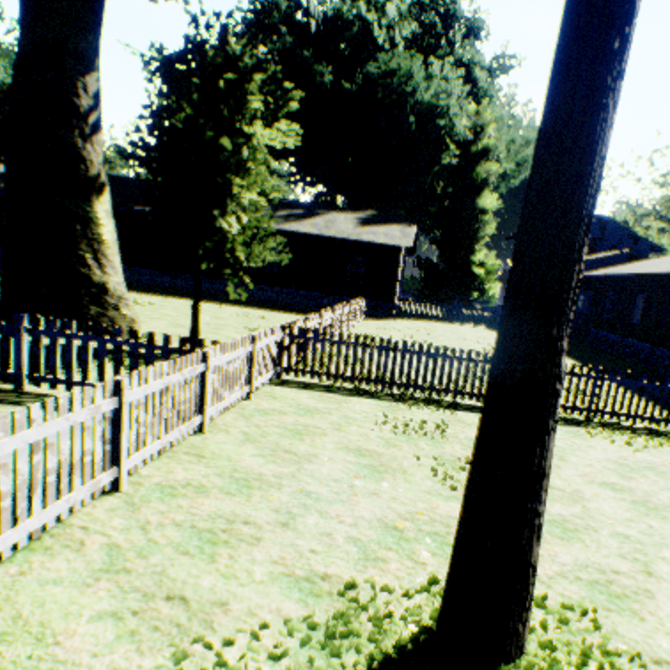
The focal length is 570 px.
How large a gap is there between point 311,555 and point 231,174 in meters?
10.7

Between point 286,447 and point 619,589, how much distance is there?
5.14 meters

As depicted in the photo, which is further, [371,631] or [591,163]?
[371,631]

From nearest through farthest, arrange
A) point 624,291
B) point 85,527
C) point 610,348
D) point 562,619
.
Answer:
point 562,619 < point 85,527 < point 624,291 < point 610,348

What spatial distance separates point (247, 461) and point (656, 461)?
7.58 meters

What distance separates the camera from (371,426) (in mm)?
10423

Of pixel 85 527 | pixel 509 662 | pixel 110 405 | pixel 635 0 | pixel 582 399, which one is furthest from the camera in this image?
pixel 582 399

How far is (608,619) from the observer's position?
15.0 feet

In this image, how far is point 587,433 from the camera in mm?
11455

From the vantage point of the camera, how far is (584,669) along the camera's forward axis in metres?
3.85

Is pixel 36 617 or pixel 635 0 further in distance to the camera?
pixel 36 617

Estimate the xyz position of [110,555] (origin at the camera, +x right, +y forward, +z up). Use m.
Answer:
(-1.99, 5.19, -2.02)

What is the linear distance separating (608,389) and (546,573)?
8.76 metres

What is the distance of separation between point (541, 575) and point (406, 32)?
33226 mm

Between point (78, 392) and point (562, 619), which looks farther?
point (78, 392)

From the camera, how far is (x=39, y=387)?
10.6 metres

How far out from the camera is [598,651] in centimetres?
411

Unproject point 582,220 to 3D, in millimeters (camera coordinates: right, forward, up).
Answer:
(1593, 3576, 715)

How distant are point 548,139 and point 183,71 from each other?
13191mm

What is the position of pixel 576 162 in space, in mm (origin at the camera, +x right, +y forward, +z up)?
(1501, 3490, 1042)

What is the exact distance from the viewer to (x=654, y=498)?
7.83 metres

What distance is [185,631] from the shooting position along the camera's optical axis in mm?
4149

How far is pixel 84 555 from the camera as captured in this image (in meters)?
5.16
